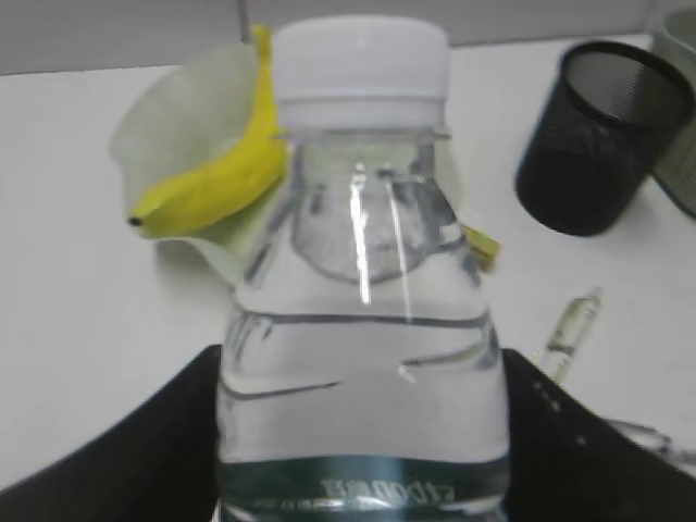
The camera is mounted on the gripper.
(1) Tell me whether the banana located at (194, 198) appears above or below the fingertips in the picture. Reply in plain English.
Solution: In the picture, the banana located at (194, 198) is above the fingertips.
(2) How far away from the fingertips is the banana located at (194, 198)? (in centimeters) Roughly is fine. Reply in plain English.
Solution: Straight-line range from the fingertips to the banana located at (194, 198): 21 cm.
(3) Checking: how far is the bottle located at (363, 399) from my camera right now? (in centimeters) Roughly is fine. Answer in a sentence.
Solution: The photo places the bottle located at (363, 399) at a depth of 10 cm.
